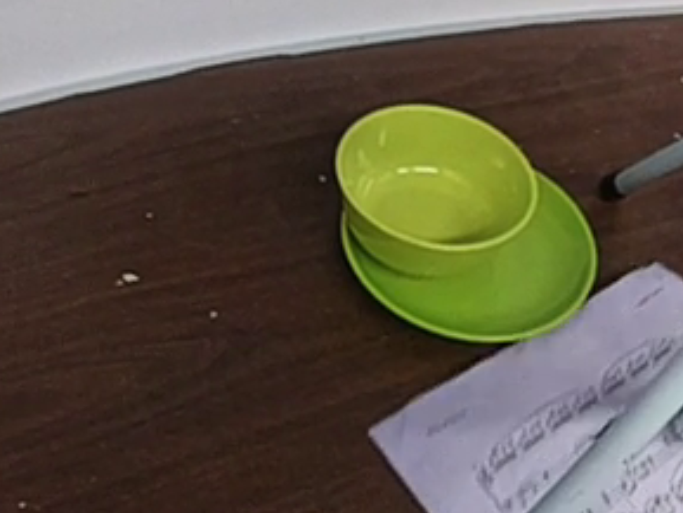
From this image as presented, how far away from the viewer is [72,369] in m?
0.401

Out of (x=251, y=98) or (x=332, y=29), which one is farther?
(x=332, y=29)

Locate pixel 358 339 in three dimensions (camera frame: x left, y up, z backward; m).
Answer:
(-0.009, -0.044, -0.426)

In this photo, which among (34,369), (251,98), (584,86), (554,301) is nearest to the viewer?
(34,369)

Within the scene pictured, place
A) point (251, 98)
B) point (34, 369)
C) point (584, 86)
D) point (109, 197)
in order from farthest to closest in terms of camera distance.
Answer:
point (584, 86), point (251, 98), point (109, 197), point (34, 369)

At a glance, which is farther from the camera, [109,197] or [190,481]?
[109,197]

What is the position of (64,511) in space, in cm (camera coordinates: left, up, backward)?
(13.4, -11.6, -34.9)

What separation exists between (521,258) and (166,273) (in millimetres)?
206

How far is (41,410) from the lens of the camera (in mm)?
384

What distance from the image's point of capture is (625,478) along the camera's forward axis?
37.8cm

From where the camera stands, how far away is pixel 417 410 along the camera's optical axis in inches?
15.71

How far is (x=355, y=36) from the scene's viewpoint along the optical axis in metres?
0.642

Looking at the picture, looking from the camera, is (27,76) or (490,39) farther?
(490,39)

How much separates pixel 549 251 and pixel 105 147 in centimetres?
29.3

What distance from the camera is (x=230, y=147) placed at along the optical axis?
51.8 centimetres

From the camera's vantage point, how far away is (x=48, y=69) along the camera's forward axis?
0.557 meters

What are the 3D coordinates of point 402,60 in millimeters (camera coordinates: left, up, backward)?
(-45, 151, -601)

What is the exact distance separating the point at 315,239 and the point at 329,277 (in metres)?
0.030

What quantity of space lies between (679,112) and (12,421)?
52.9 centimetres

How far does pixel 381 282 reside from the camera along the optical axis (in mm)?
432

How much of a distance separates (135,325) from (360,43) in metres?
0.300

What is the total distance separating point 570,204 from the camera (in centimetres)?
47.7

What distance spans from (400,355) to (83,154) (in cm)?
24.8
